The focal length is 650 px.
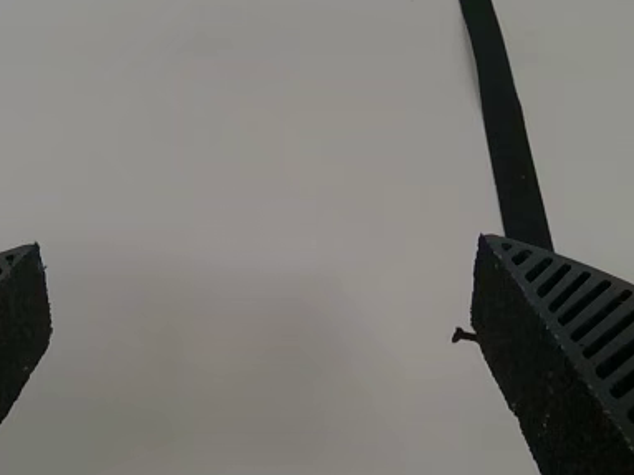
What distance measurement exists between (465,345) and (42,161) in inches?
9.84

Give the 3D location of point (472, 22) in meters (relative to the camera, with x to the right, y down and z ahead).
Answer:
(0.108, -0.149, 0.459)

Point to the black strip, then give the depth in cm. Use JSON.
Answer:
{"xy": [505, 133], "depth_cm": 39.0}

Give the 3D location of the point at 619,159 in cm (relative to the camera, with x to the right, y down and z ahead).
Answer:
(17.4, -4.5, 37.9)

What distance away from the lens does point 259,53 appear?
43.0cm

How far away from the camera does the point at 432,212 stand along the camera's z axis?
0.349 m

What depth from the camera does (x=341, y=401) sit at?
27.9 centimetres

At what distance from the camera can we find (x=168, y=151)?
37.1cm

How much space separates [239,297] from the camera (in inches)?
12.23

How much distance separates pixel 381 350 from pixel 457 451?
0.055 m

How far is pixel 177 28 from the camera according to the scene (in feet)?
1.464

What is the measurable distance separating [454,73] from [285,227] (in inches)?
6.62

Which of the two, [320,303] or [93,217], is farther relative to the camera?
[93,217]

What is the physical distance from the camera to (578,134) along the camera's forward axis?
0.391m

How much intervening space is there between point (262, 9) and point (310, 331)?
0.866 feet

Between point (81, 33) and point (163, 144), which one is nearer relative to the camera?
point (163, 144)

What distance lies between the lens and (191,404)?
27.5 centimetres

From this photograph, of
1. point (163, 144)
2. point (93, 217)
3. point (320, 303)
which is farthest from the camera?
point (163, 144)
